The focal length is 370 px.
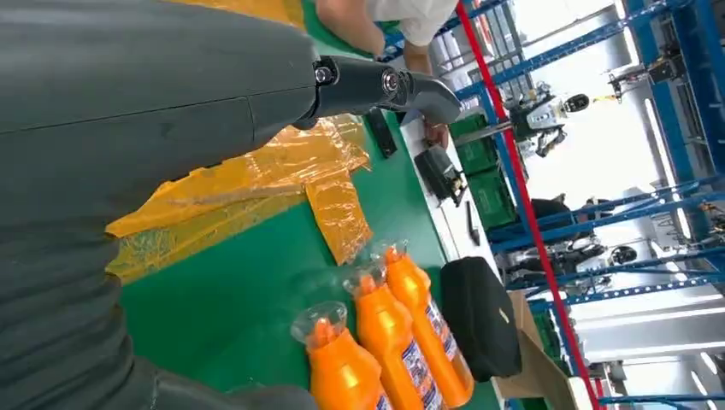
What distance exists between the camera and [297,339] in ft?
1.276

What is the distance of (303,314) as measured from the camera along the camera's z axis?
15.83 inches

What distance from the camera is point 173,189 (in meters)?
0.315
